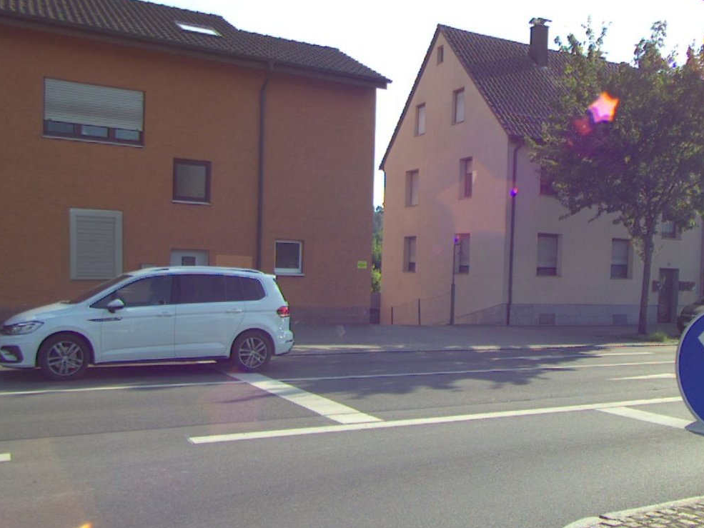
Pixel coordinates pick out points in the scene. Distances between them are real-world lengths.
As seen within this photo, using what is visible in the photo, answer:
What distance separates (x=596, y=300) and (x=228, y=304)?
670 inches

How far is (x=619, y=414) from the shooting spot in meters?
7.96

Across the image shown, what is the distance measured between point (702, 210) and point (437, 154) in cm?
960

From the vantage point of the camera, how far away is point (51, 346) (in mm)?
10253

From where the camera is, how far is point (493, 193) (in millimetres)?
23278

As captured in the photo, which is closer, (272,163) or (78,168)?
(78,168)

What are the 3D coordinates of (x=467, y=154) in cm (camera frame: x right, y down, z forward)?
(417, -375, 2508)

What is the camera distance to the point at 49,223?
688 inches

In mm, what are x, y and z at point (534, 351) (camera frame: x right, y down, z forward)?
(4089, 1881, 15458)

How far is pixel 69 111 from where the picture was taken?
17.7m

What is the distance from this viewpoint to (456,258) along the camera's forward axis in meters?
25.9

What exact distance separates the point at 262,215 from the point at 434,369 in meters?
9.17

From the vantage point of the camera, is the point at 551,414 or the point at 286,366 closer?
the point at 551,414

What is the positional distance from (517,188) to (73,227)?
45.7 ft

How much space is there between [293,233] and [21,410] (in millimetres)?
12864

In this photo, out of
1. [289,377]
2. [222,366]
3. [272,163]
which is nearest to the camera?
[289,377]

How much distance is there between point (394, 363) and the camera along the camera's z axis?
42.4 feet

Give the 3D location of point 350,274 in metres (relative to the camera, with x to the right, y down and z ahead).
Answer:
(-0.02, 0.30, 21.03)

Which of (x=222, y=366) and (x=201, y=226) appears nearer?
(x=222, y=366)

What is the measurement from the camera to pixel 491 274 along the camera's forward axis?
23.4m

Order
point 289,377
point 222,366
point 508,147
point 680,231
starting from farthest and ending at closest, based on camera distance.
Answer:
point 680,231 > point 508,147 > point 222,366 > point 289,377

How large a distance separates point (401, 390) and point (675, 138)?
12.8m

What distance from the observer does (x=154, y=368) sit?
1164 centimetres
